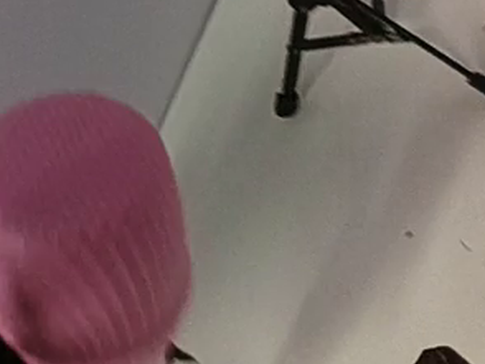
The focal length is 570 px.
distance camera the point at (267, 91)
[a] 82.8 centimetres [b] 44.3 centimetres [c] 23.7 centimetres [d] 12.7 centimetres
b
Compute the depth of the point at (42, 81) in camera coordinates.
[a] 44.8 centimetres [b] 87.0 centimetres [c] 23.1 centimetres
a
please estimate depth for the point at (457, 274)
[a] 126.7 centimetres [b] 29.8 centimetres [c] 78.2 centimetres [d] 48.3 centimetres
b
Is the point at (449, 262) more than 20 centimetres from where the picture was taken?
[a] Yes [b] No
a
